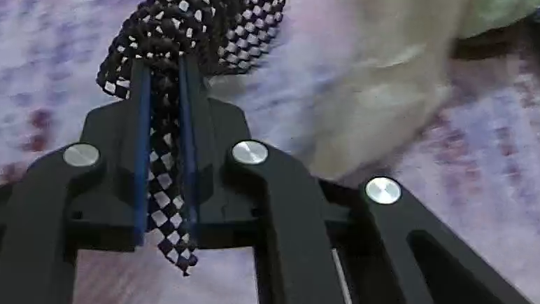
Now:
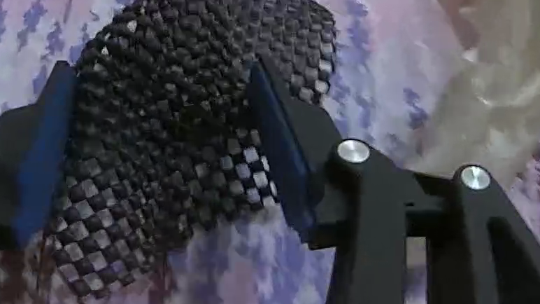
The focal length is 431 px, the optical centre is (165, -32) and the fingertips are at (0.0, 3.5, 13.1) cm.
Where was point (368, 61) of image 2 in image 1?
[285, 47]
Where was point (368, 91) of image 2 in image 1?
[283, 69]
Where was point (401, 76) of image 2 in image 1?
[312, 57]
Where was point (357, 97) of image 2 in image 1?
[274, 71]
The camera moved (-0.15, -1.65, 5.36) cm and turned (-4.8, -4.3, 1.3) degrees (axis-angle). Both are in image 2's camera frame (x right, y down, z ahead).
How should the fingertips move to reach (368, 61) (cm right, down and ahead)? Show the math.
Match in image 1: (285, 47)
Lens distortion: too large to triangulate
Estimated depth ≈ 14.9 cm
Right of the camera ≈ 7.7 cm
Down from the camera ≈ 3.6 cm
Offset = (right, down, depth) − fingertips = (7.7, 3.6, 14.9) − (0.0, 3.5, 13.1) = (7.7, 0.1, 1.8) cm
Would the fingertips close on that exact spot? no
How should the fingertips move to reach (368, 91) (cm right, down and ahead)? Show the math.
Match in image 1: (283, 69)
Lens distortion: too large to triangulate
Estimated depth ≈ 14.0 cm
Right of the camera ≈ 7.4 cm
Down from the camera ≈ 4.5 cm
Offset = (right, down, depth) − fingertips = (7.4, 4.5, 14.0) − (0.0, 3.5, 13.1) = (7.4, 1.0, 0.9) cm
Would the fingertips close on that exact spot? no
